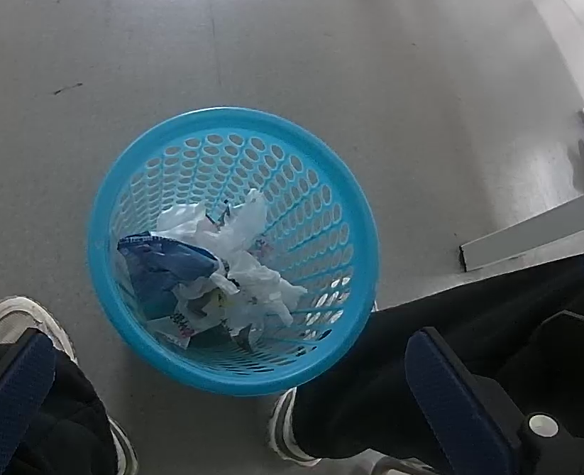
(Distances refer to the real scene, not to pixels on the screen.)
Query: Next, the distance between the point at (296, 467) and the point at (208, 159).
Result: 18.1 in.
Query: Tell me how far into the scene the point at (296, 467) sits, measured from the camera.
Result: 23.2 in.
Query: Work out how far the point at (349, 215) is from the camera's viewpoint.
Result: 17.6 in.
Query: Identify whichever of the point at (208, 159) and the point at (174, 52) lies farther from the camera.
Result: The point at (174, 52).
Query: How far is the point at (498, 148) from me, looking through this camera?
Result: 36.8 in.
